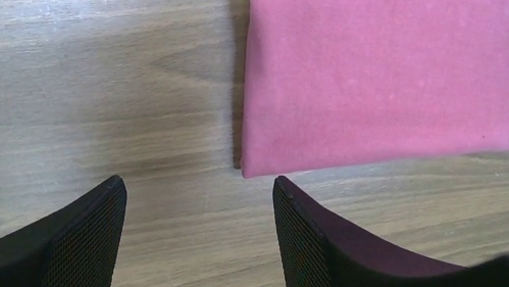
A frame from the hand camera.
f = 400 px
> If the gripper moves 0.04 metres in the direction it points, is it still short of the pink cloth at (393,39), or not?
yes
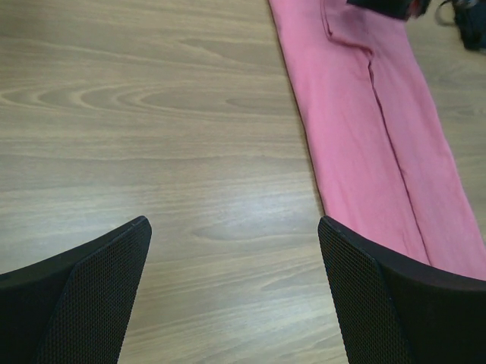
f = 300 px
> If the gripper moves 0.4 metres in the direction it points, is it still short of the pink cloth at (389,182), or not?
no
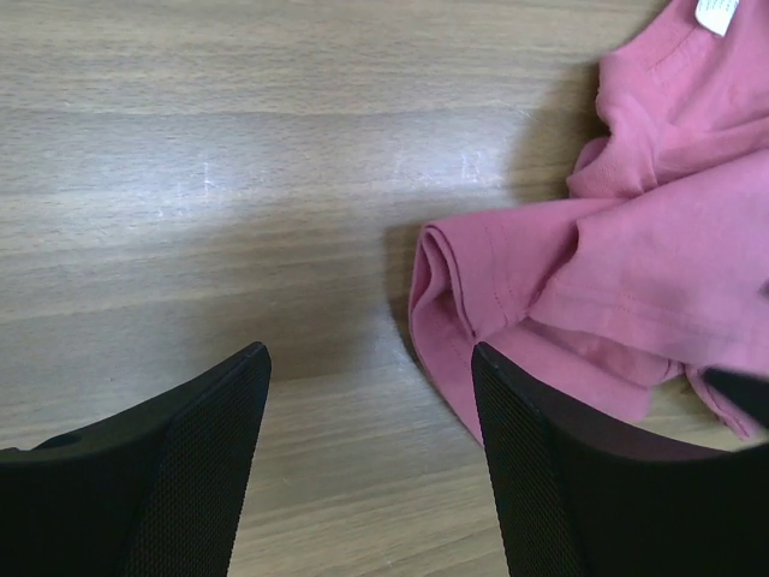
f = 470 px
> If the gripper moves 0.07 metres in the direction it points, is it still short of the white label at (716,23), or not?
yes
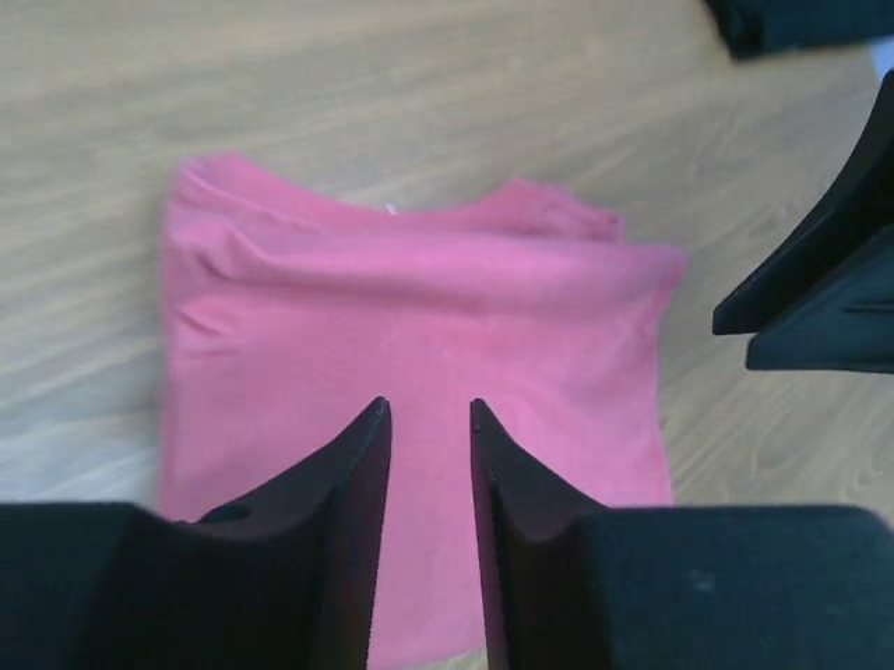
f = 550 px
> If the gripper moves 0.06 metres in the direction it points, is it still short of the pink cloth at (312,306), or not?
yes
